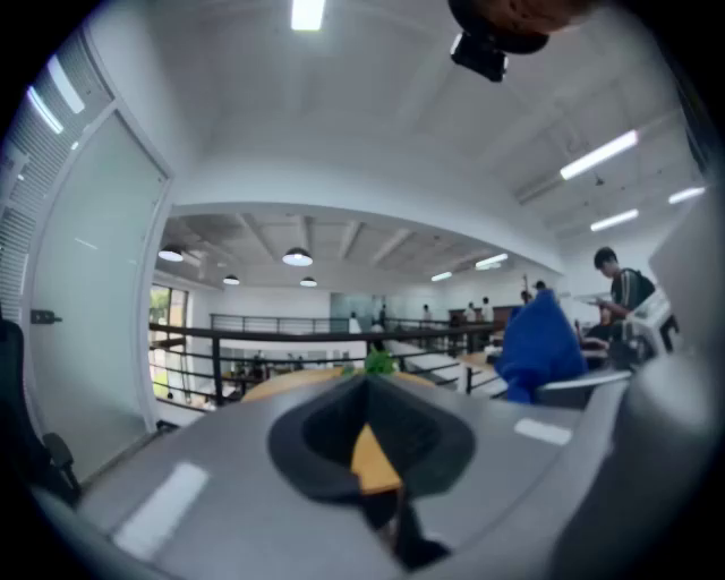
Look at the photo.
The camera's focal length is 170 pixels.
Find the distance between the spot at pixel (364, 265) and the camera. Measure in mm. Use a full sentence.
From the viewpoint of this photo, the spot at pixel (364, 265) is 6184 millimeters away.
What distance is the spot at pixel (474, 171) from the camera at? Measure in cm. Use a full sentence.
The spot at pixel (474, 171) appears at a camera distance of 219.6 centimeters.
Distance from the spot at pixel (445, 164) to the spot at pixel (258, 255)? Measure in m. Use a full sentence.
Between the spot at pixel (258, 255) and the spot at pixel (445, 164), the distance is 5.394 meters.
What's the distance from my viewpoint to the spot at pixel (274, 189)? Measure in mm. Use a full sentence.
The spot at pixel (274, 189) lies at roughly 1358 millimeters from the camera.
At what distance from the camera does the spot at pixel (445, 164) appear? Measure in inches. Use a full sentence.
In this image, the depth of the spot at pixel (445, 164) is roughly 79.8 inches.
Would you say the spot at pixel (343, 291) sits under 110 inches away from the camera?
No.
